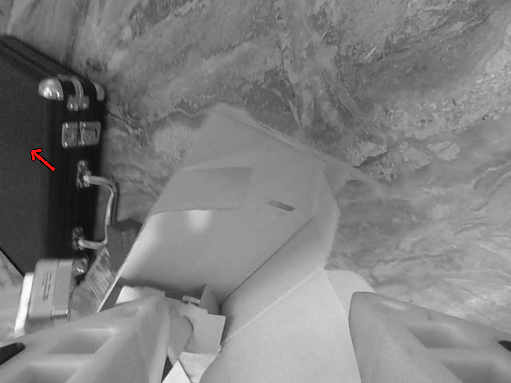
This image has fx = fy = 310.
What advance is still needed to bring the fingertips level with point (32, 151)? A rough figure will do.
About 0.25 m
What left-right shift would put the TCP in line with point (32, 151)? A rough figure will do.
0.24 m to the left
